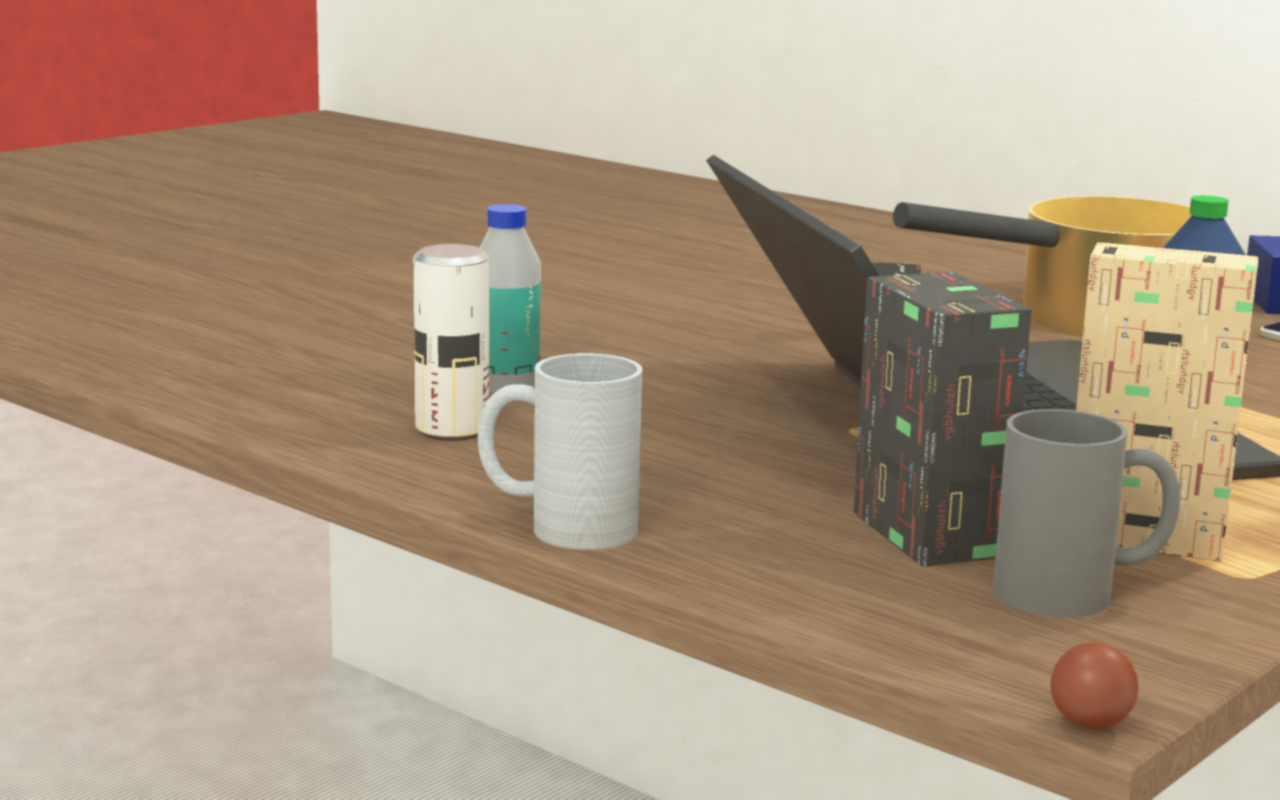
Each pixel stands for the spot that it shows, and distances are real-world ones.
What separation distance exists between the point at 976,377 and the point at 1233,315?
0.519 feet

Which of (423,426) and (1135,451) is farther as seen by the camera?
(423,426)

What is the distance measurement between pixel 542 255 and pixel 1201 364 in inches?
35.94

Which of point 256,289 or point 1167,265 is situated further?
point 256,289

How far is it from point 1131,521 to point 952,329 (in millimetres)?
184

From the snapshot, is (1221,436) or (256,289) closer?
(1221,436)

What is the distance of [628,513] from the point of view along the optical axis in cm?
122.8

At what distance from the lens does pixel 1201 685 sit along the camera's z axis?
3.457 ft

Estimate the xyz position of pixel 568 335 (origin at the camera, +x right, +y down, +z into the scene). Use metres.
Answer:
(-0.061, -0.055, 1.699)

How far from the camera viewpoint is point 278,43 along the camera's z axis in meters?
5.186

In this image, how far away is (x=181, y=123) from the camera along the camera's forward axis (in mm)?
5448

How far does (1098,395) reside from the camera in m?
1.221

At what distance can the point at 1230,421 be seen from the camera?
1.200 metres

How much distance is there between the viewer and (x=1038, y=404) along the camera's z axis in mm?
1492

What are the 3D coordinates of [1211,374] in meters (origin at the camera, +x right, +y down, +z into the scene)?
(0.345, -0.015, 1.196)

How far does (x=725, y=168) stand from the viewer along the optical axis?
4.950 ft

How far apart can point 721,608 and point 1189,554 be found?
310 millimetres
